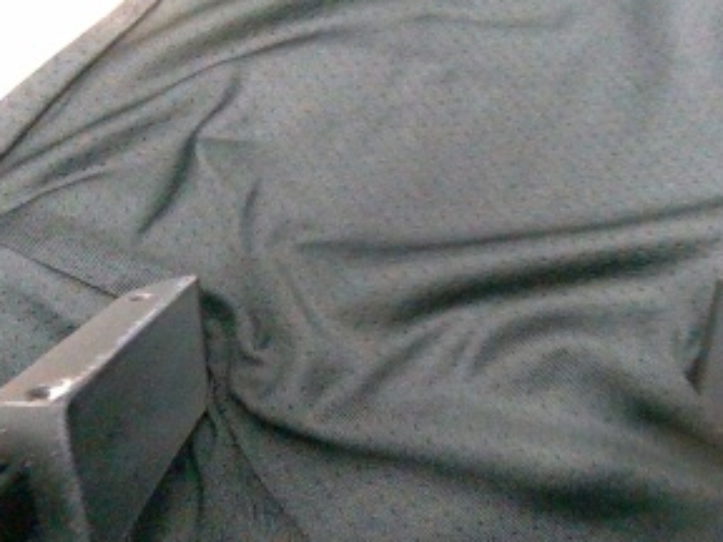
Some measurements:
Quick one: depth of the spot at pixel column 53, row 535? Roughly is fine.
Estimated at 7 cm.
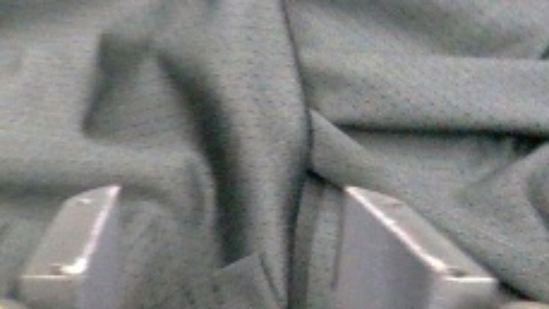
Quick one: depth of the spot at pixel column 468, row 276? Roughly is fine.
Estimated at 7 cm.
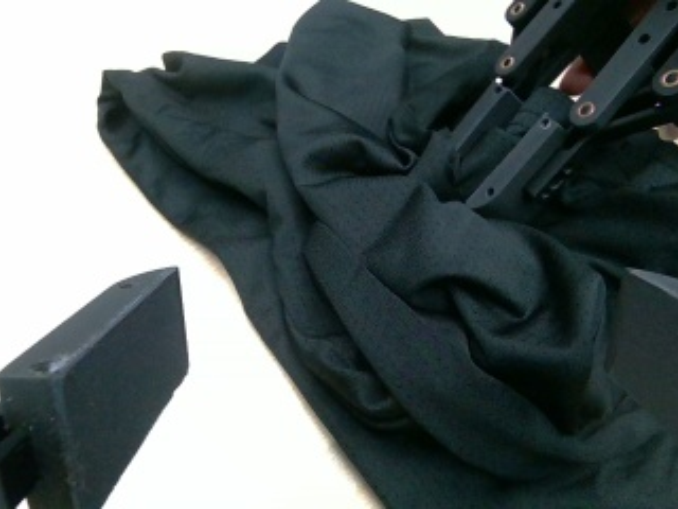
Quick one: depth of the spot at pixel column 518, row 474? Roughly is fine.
Estimated at 12 cm.
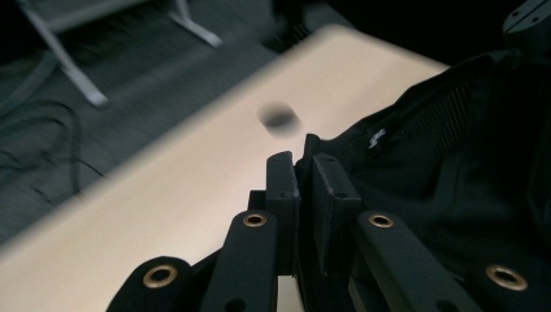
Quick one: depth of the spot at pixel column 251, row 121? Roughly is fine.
Estimated at 38 cm.
